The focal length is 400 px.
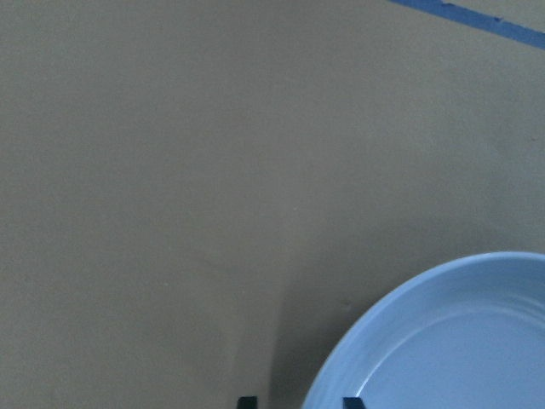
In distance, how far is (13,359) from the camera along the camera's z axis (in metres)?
0.15

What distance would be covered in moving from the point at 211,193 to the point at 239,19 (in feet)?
0.28

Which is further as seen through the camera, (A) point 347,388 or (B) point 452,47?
(B) point 452,47

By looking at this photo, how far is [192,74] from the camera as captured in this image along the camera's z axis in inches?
7.13

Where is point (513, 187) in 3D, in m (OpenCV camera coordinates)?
(0.123, -0.010, 0.202)

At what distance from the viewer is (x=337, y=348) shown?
16.8 centimetres

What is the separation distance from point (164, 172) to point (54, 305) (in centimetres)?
7.0

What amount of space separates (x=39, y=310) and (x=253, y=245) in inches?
3.56

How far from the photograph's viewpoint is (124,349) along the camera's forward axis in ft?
0.53

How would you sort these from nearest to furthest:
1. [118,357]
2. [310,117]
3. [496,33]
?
[118,357] → [310,117] → [496,33]

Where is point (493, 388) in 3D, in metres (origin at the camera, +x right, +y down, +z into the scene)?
(0.100, 0.083, 0.179)

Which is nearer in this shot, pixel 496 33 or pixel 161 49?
pixel 161 49

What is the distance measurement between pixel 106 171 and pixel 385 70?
0.14m

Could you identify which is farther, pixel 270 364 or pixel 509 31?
pixel 509 31

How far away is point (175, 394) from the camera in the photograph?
0.16 m

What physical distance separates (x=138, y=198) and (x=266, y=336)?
0.08 meters

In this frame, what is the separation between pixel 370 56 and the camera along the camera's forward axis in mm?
197

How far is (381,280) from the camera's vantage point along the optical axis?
18.4cm

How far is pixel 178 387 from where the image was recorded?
16.4cm

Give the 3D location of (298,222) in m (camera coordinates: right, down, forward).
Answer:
(0.012, 0.007, 0.181)

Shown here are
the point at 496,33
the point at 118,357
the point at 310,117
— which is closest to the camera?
the point at 118,357

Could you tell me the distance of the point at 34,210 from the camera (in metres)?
0.16

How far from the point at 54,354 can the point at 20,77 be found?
0.12 m
